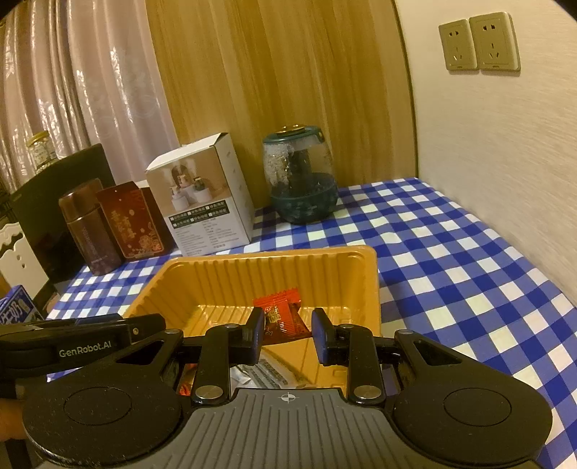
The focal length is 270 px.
distance from camera to the spot at (428, 192) (centimeters): 49
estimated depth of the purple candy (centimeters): Not in view.
red wrapped candy position in the image: (283, 314)
